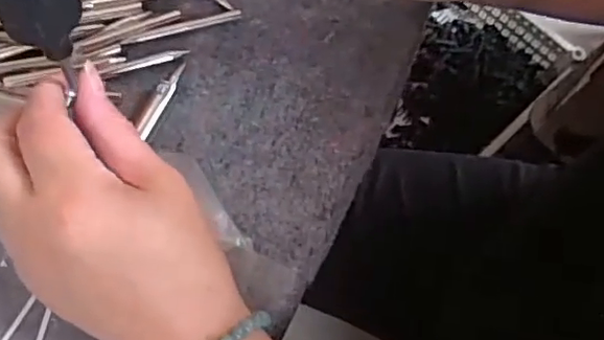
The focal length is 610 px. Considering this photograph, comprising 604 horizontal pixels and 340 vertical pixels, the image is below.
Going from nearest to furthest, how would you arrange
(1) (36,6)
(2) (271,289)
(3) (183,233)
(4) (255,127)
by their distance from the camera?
(1) (36,6), (3) (183,233), (2) (271,289), (4) (255,127)

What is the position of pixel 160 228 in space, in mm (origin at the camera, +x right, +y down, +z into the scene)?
(-49, 20, 204)

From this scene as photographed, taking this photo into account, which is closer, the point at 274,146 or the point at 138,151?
the point at 138,151

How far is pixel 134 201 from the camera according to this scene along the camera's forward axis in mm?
201

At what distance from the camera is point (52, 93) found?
211mm

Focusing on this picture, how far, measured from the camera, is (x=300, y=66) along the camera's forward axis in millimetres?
308

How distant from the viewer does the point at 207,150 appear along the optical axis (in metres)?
0.28

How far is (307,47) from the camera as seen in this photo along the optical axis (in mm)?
313

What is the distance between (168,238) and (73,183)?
3.8cm

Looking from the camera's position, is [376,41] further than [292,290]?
Yes

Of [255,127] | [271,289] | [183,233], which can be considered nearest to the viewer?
[183,233]

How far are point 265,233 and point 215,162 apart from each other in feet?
0.14

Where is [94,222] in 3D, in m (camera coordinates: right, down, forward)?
(-0.068, 0.017, 0.188)

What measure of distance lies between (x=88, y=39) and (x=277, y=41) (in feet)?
0.31

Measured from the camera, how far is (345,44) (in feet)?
1.04

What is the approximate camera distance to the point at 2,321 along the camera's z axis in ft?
0.77

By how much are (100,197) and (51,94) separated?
0.156 feet

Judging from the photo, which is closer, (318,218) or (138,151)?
(138,151)

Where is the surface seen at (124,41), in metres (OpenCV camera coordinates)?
(-0.089, -0.064, 0.298)

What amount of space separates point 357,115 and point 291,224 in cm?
6.5

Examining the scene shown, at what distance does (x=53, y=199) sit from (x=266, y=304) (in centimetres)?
11.1

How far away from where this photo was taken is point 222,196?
0.28 meters

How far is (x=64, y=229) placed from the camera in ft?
0.60
